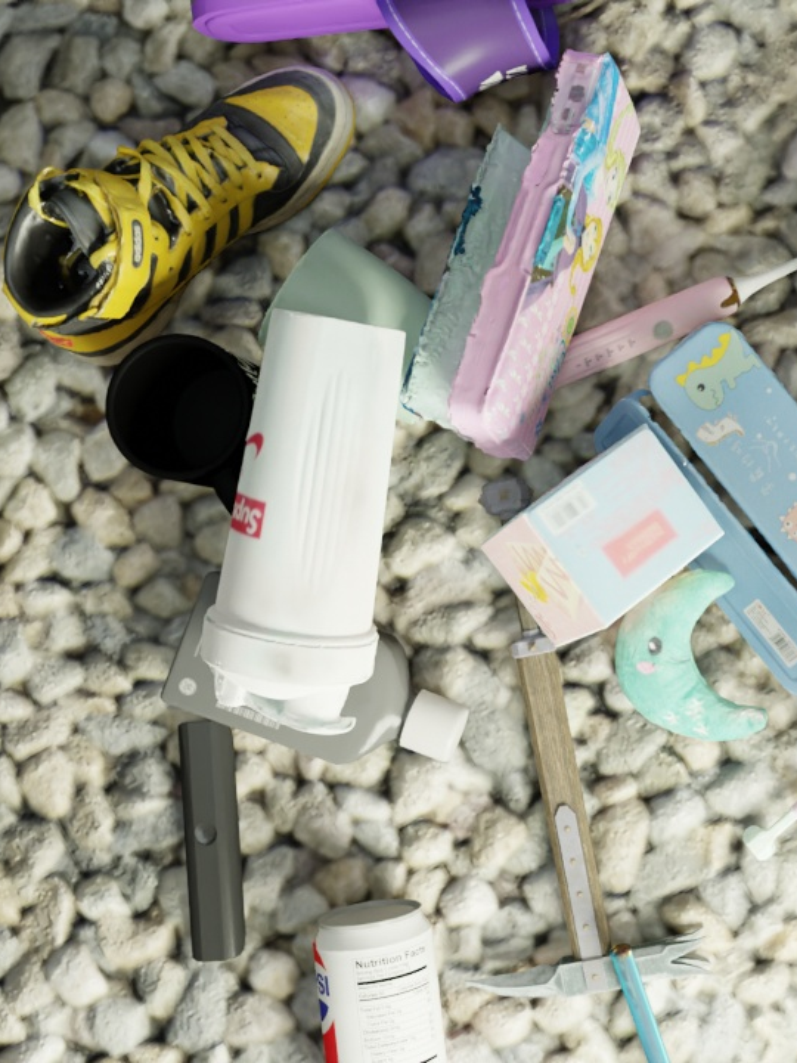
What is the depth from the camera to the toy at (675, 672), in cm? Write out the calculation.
Edge pixels: (698, 569), (698, 740)
Real size across the line of sight: about 10.2 cm
Size in the image = 740 - 569 = 171 px
Focal length: about 1350 px
Depth = focal length * real size / size in the image = 1350 * 10.2 / 171 = 80.5 cm
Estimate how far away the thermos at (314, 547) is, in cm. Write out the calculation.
Edge pixels: (357, 322), (274, 717)
Real size across the line of sight: about 22.1 cm
Size in the image = sqrt((357 - 274)^2 + (717 - 322)^2) = 404 px
Depth = focal length * real size / size in the image = 1350 * 22.1 / 404 = 73.8 cm
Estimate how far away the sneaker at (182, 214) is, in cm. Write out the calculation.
Edge pixels: (28, 327), (326, 71)
Real size across the line of sight: about 23.0 cm
Size in the image = sqrt((326 - 28)^2 + (327 - 71)^2) = 393 px
Depth = focal length * real size / size in the image = 1350 * 23.0 / 393 = 79.0 cm
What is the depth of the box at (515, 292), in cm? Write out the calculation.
Edge pixels: (603, 54), (468, 440)
Real size across the line of sight: about 23.7 cm
Size in the image = sqrt((603 - 468)^2 + (440 - 54)^2) = 409 px
Depth = focal length * real size / size in the image = 1350 * 23.7 / 409 = 78.2 cm
